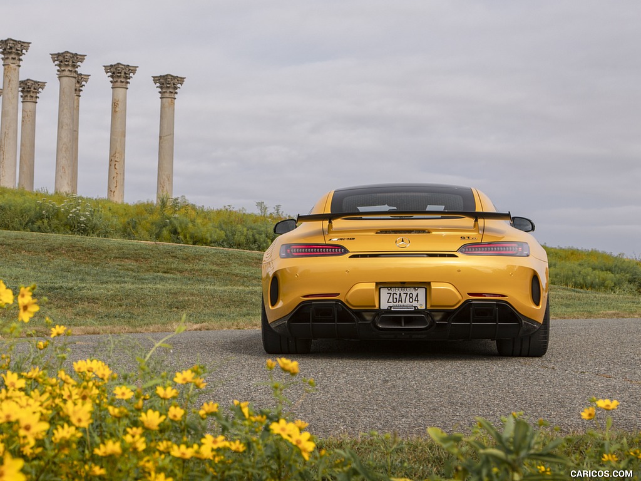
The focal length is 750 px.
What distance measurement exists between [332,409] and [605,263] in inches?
975

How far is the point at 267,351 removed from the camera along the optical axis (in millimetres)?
6219

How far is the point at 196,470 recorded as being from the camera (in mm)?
2219

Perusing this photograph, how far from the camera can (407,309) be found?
5484mm

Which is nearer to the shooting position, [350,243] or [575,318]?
[350,243]

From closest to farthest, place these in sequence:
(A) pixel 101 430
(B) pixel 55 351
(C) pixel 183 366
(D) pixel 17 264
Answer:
(A) pixel 101 430, (B) pixel 55 351, (C) pixel 183 366, (D) pixel 17 264

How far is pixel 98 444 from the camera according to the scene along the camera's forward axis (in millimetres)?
2146

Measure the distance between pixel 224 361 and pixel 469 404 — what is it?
214cm

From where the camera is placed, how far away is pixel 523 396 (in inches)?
176

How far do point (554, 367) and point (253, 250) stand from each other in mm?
20113

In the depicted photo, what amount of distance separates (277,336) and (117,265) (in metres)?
13.4

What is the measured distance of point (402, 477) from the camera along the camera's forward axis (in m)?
2.65

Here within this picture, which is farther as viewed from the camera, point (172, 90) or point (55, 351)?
point (172, 90)

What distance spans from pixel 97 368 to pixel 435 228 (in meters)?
3.54

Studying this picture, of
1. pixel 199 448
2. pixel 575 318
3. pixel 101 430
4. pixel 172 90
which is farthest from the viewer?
pixel 172 90

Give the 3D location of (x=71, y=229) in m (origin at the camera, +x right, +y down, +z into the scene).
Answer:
(-8.04, -0.35, 24.31)

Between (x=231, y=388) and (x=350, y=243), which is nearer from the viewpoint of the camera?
(x=231, y=388)

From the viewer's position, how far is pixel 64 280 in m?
15.8

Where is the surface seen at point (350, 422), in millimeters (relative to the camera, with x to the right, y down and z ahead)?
(152, 908, 3768)

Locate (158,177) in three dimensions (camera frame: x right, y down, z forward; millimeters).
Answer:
(-7527, -2926, 35094)

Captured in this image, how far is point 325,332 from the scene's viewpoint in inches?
222

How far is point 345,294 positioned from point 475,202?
1636mm

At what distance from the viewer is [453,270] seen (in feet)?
17.7
